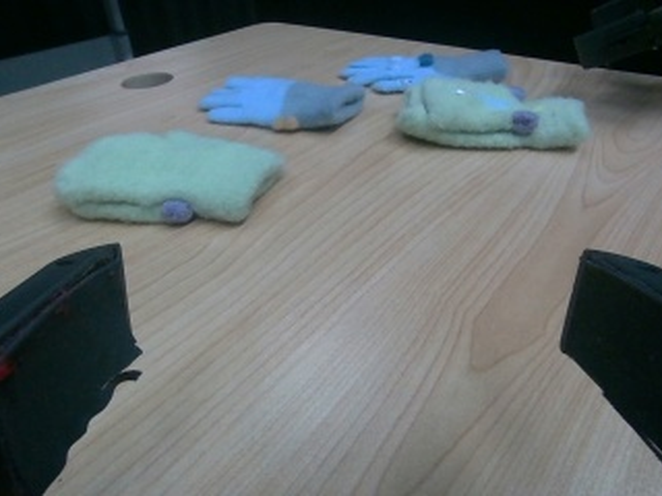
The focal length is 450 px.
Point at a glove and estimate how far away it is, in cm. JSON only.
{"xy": [278, 104], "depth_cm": 32.7}
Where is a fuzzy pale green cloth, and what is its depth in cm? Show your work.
Pixel: (141, 170)
Endpoints: (56, 176), (278, 176)
Size in the image = 278 - 56 = 222 px
True size ~ 11.5 cm
Depth = focal length * true size / size in the image = 450 * 11.5 / 222 = 23.3 cm
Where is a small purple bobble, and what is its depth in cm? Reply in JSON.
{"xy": [176, 211], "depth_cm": 22.3}
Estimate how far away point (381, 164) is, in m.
0.271
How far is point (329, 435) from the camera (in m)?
0.135
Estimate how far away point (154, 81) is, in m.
0.427
